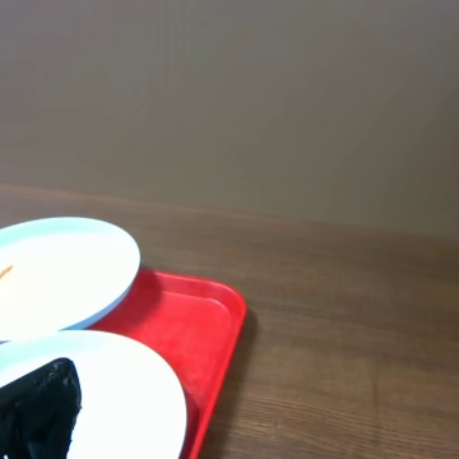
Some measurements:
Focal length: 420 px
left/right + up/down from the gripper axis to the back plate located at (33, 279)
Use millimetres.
left 247 and down 147

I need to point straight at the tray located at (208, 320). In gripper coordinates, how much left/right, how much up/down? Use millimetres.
left 68 and down 172

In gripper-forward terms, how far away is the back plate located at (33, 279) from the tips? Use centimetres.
28.0

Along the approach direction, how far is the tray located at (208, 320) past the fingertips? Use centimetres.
24.9

